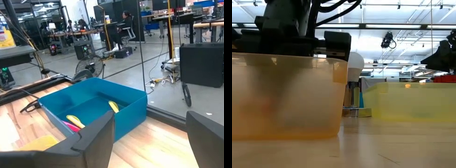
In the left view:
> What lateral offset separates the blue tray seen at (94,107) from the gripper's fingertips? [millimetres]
Left by 138 mm.
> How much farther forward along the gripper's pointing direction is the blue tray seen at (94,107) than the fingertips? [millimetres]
About 358 mm.
